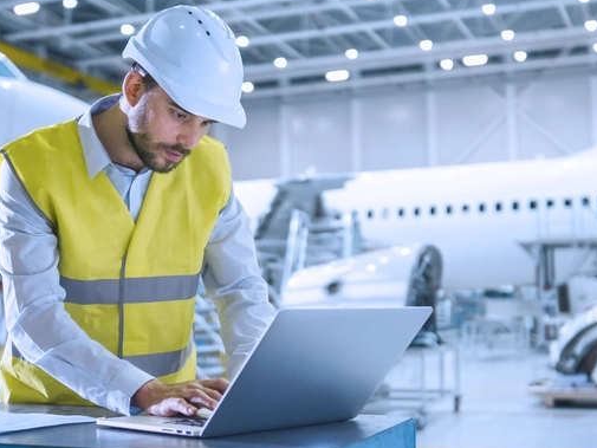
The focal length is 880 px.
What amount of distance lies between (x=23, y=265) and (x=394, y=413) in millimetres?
6429

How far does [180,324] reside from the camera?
107 inches

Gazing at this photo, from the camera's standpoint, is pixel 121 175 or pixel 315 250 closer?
pixel 121 175

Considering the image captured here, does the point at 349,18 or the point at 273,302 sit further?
the point at 349,18

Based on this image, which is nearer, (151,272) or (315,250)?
(151,272)

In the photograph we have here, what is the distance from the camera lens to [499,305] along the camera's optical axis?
54.8 feet

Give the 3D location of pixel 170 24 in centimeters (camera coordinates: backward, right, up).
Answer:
(-232, -34, 53)

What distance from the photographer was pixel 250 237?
114 inches

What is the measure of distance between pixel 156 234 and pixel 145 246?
0.05 meters

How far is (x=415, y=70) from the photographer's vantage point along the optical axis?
2798cm

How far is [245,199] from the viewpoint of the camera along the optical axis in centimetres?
1884

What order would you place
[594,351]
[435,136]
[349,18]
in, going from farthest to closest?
[435,136] → [349,18] → [594,351]

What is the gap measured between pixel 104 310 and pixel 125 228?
0.25m

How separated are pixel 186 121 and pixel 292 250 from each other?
11868mm

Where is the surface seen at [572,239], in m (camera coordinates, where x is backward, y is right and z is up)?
(-14.11, 4.30, -0.24)

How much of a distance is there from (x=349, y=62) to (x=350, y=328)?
76.9 ft

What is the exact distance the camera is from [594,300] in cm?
1279

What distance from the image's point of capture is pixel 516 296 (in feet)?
71.6

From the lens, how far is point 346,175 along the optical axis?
61.1 feet

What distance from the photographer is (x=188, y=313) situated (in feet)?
9.00

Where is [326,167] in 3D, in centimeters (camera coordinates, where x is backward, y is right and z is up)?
(-2846, 91, 183)

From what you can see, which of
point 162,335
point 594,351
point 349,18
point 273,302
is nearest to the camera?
point 162,335

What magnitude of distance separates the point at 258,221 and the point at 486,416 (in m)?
10.1
